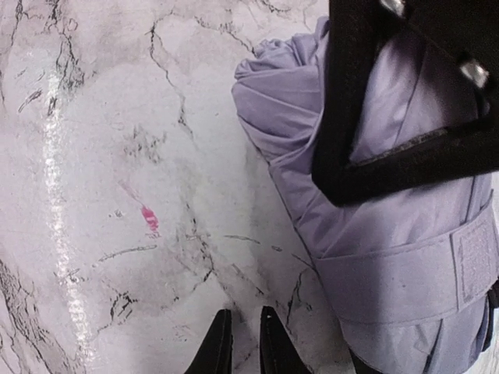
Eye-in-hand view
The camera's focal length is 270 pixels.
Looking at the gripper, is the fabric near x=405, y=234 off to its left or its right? right
